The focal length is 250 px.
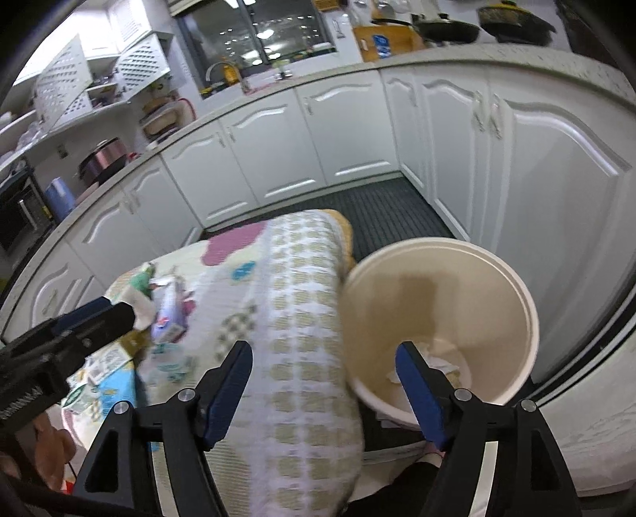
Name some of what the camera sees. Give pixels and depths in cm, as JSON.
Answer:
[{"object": "bin", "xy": [528, 318], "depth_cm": 21.6}]

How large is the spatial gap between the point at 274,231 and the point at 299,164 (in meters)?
1.169

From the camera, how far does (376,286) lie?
36.9cm

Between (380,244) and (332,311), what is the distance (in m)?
0.863

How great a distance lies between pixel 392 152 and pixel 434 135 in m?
0.600

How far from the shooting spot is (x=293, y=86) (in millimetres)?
975

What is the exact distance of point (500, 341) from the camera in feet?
0.959

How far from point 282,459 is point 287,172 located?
146.5cm

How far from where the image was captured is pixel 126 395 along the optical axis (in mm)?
192

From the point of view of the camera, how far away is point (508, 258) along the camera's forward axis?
51.4 centimetres

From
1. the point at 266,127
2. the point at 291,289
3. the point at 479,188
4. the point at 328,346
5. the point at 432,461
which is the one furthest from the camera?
the point at 266,127

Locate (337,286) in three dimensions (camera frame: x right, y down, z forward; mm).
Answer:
(19, 4, 269)

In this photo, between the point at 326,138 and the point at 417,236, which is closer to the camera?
the point at 417,236

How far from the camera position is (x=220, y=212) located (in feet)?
4.979

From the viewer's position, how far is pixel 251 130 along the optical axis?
1.146 m

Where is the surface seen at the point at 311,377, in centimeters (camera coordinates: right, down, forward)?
(-0.6, 7.5, 18.5)

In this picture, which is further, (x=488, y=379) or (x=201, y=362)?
(x=488, y=379)

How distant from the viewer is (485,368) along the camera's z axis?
0.342 meters
